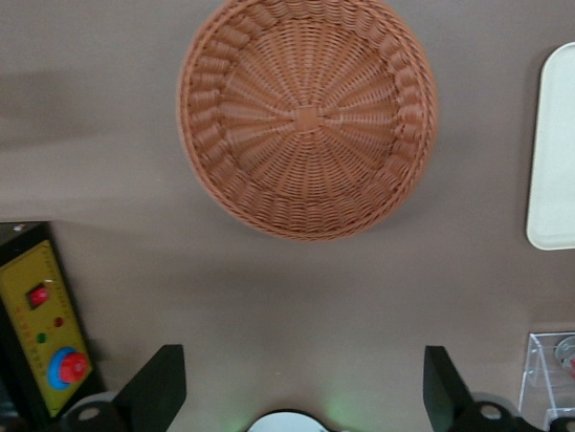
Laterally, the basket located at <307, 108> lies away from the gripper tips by 0.9 inches to the left.
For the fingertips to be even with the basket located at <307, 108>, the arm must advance 13.9 inches.
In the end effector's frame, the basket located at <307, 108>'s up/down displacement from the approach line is 5.2 inches up.
